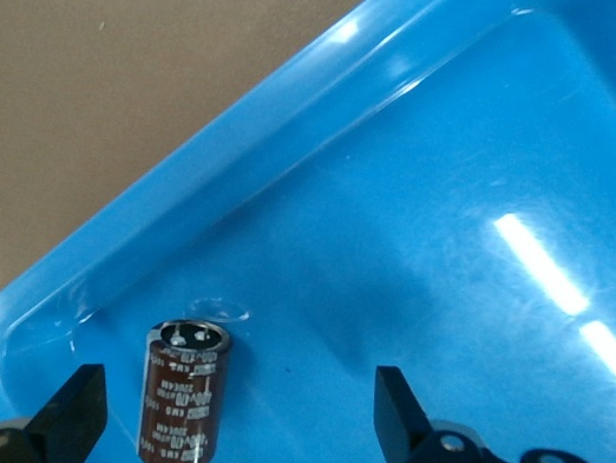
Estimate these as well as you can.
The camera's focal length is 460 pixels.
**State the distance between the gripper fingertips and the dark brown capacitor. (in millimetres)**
21mm

